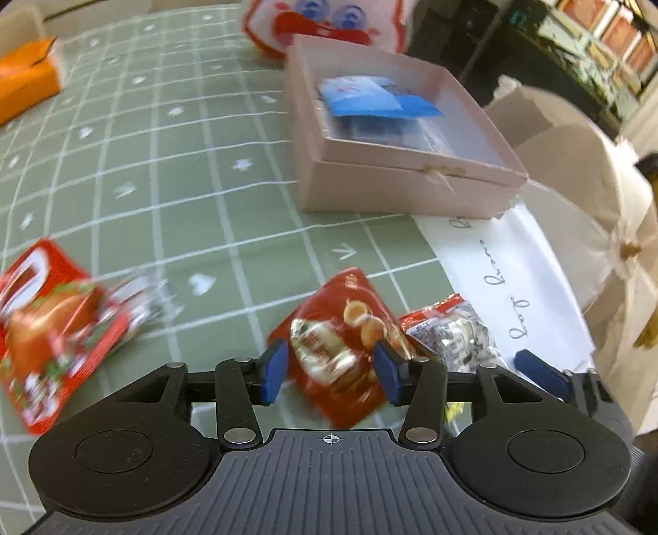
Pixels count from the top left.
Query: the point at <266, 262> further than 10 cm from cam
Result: yes
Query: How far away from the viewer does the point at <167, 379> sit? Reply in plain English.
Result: The point at <167, 379> has a depth from the camera of 8.2 cm.
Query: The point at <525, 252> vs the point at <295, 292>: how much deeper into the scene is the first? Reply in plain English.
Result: The range offset of the point at <525, 252> beyond the point at <295, 292> is 8.1 cm.
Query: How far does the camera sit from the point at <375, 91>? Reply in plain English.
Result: The camera depth at the point at <375, 91> is 24.0 cm.
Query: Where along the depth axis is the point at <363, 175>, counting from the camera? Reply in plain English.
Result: The camera sees the point at <363, 175> at a depth of 20.2 cm.
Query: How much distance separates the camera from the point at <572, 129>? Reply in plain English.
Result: The point at <572, 129> sits 39.1 cm from the camera.
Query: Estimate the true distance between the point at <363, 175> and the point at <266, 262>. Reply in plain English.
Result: The estimated distance from the point at <266, 262> to the point at <363, 175> is 8.8 cm.
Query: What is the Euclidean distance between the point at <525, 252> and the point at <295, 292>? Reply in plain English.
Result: The segment joining the point at <525, 252> and the point at <295, 292> has a length of 24.4 cm.
